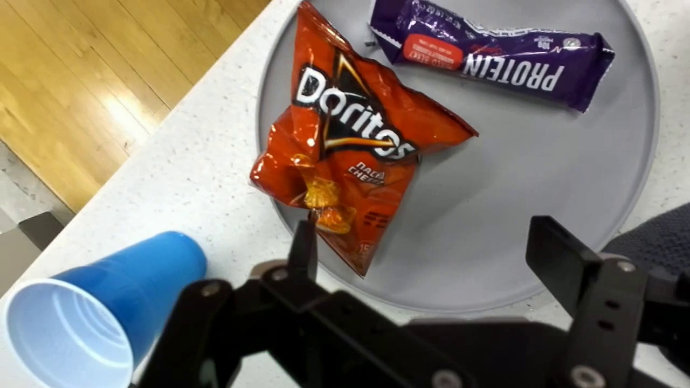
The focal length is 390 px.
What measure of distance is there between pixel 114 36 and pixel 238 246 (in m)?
1.177

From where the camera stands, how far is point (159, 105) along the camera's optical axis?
1.251 m

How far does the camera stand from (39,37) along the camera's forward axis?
123.1 centimetres

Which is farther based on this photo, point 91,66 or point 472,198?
point 91,66

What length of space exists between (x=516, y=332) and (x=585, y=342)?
1.5cm

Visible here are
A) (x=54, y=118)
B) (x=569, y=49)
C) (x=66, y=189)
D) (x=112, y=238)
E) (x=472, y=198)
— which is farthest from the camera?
(x=66, y=189)

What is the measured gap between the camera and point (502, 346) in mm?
85

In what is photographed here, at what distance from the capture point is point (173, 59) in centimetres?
119.5

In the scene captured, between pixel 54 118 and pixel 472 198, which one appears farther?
pixel 54 118

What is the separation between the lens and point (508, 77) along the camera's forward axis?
9.42 inches

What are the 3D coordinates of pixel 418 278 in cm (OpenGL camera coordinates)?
(5.5, -7.1, -31.5)

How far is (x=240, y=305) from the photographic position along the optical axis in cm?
10.6

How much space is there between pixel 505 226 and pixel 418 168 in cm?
7.8

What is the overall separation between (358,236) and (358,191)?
30 mm

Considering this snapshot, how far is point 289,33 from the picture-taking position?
26.8 centimetres

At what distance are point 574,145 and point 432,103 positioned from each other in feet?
0.348

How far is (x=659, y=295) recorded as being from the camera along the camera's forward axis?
105 millimetres

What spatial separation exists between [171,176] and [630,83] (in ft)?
1.115

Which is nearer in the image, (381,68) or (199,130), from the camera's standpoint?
(381,68)

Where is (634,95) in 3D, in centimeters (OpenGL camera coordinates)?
(17.7, 5.9, -24.4)

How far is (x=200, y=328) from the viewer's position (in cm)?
9.0

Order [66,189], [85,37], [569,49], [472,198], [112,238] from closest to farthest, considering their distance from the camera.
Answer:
[569,49] < [472,198] < [112,238] < [85,37] < [66,189]

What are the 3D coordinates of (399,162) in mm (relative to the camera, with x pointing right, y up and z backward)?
(32, 17, -251)
